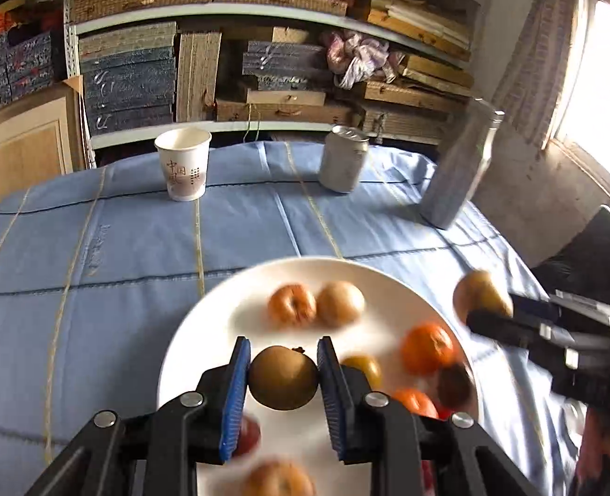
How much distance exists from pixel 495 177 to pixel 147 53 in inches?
68.55

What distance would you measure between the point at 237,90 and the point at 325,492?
1326mm

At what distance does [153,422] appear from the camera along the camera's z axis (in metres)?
0.06

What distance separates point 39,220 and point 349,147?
46.2cm

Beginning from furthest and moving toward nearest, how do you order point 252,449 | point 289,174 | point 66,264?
point 289,174 > point 66,264 > point 252,449

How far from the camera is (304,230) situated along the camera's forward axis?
0.35 metres

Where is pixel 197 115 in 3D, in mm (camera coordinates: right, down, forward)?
(-442, -571, 1069)

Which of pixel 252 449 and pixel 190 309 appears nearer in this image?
pixel 252 449

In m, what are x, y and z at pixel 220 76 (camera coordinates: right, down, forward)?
(-0.348, -0.761, 1.063)

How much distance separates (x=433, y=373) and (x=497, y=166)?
1.54 meters

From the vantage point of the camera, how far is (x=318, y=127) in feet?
4.13

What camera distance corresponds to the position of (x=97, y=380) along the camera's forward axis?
17.3 cm

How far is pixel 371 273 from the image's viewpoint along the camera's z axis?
27.4cm

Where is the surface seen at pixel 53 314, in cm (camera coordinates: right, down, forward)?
(-25.1, 6.0, 20.0)

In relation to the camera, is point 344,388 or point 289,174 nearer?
point 344,388

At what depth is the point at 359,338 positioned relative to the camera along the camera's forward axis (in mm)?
249

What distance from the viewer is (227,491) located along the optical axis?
0.13 meters

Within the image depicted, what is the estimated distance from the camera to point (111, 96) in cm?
83.4

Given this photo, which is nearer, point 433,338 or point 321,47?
point 433,338

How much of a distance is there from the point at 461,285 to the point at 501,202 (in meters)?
1.53

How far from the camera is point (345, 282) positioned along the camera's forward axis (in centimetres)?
25.5

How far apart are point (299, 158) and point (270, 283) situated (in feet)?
0.97

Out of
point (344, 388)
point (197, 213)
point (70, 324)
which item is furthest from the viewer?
point (197, 213)
